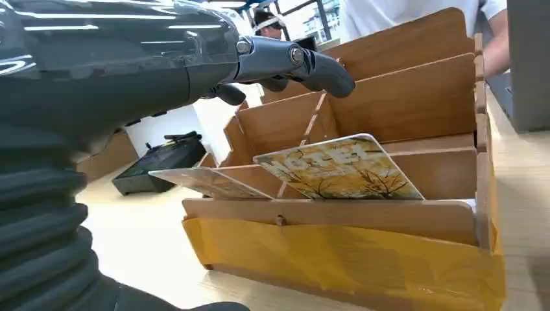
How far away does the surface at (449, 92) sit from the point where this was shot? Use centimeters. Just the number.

17.5

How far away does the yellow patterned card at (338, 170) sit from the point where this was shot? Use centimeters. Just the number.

11.2

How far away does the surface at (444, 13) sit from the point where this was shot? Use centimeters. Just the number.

19.6

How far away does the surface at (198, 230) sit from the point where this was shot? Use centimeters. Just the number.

21.9

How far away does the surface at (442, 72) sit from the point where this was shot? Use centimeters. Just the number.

17.2

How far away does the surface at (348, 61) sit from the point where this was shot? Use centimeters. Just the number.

24.5

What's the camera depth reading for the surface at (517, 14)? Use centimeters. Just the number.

22.1

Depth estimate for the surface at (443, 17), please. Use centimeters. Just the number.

19.7

